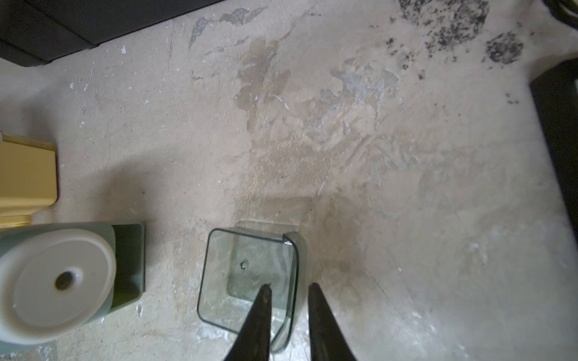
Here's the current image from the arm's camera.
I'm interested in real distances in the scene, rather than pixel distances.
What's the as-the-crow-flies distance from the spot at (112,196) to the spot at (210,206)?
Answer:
0.100 metres
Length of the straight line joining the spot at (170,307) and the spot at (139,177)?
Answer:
0.103 metres
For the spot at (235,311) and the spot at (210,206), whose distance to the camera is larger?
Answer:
the spot at (210,206)
